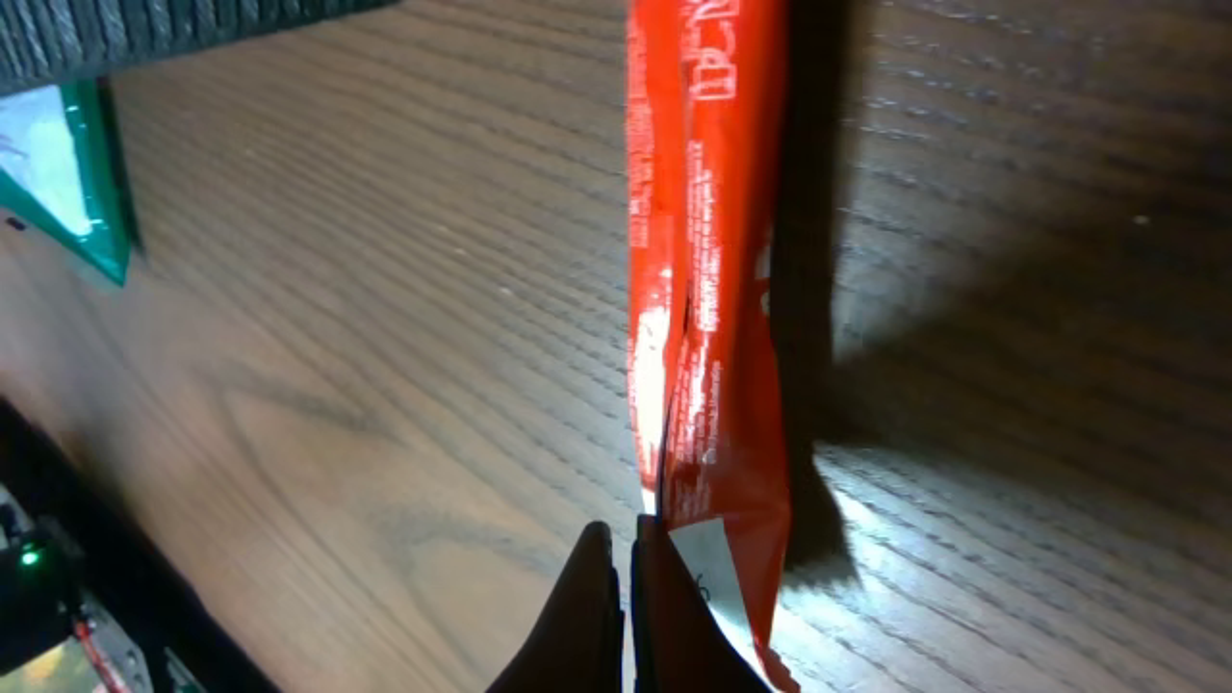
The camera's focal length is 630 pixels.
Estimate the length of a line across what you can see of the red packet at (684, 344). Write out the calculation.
Physical size: about 2.1 cm
Edges: (630, 345), (771, 343)
Size in pixels = sqrt((771 - 630)^2 + (345 - 343)^2) = 141 px
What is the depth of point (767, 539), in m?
0.097
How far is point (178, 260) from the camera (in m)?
0.208
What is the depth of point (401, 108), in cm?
12.8
